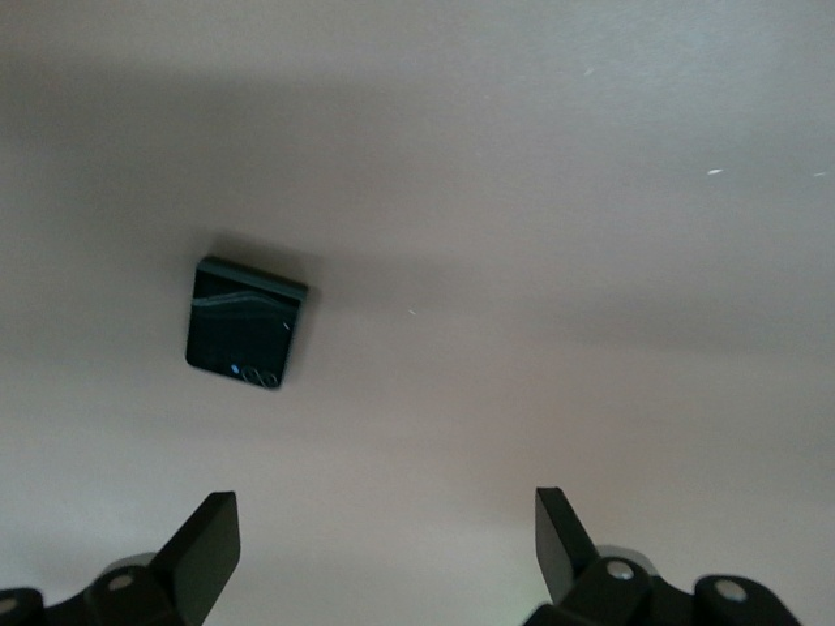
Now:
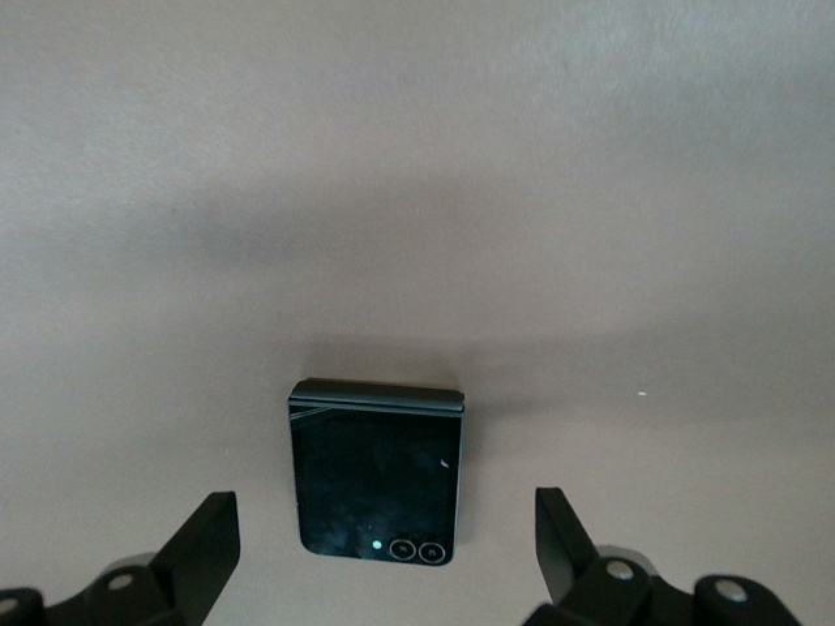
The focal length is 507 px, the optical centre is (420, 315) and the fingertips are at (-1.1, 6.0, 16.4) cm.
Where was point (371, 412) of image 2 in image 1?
[247, 284]
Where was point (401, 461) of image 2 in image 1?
[260, 318]
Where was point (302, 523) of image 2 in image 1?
[189, 344]
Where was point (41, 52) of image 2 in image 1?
out of view
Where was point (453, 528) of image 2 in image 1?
[283, 368]
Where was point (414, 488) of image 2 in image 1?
[265, 337]
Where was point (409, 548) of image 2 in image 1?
[254, 374]
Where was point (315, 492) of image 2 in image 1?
[202, 326]
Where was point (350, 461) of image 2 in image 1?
[228, 311]
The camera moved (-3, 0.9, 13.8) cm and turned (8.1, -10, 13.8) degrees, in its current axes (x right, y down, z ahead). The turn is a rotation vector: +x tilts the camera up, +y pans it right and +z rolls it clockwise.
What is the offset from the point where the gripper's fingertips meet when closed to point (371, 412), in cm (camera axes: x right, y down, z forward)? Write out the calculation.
Same point in image 1: (247, 284)
Lens distortion: small
Corrected for the turn = (247, 284) rotated by (-8.1, 10, -13.8) degrees = (346, 385)
Disparity in y = 385 − 412 = -27 px
Pixels from centre = 385 − 315 = 70 px
Depth = (focal length × move down − pixels from centre × move ahead) / disparity = (507 × 0.9 − 70 × 13.8) / (-27) = (456.3 − 966) / (-27) = -509.7 / (-27) = 18.9 cm
Right of the camera = (x − centre x) × depth / focal length = (371 − 420) × 18.9 / 507 = -1.8 cm
Down from the camera = (y − centre y) × depth / focal length = (412 − 315) × 18.9 / 507 = 3.6 cm
Offset = (right, down, depth) − fingertips = (-1.8, 3.6, 18.9) − (-1.1, 6.0, 16.4) = (-0.7, -2.4, 2.5) cm
Between the fingers? no
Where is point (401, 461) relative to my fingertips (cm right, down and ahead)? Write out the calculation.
Same point in image 1: (260, 318)
Lens distortion: small
Corrected for the turn = (260, 318) rotated by (-8.1, 10, -13.8) degrees = (364, 415)
Disparity in y = 415 − 461 = -46 px
Pixels from centre = 415 − 315 = 100 px
Depth = (focal length × move down − pixels from centre × move ahead) / disparity = (507 × 0.9 − 100 × 13.8) / (-46) = (456.3 − 1380) / (-46) = -923.7 / (-46) = 20.1 cm
Right of the camera = (x − centre x) × depth / focal length = (401 − 420) × 20.1 / 507 = -0.8 cm
Down from the camera = (y − centre y) × depth / focal length = (461 − 315) × 20.1 / 507 = 5.8 cm
Offset = (right, down, depth) − fingertips = (-0.8, 5.8, 20.1) − (-1.1, 6.0, 16.4) = (0.3, -0.2, 3.7) cm
Between the fingers? no
